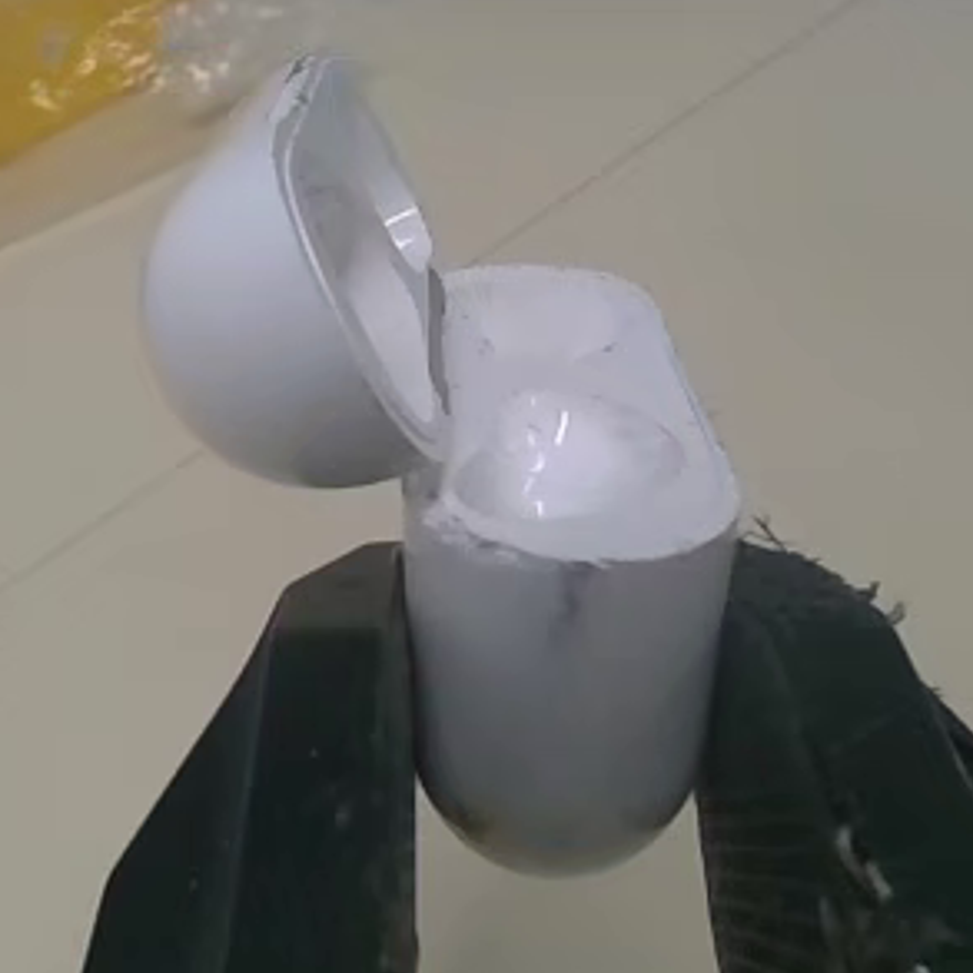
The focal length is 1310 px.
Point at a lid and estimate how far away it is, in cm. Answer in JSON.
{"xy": [290, 267], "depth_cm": 7.2}
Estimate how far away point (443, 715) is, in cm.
8.0
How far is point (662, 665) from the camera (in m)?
0.075
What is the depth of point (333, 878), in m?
0.062
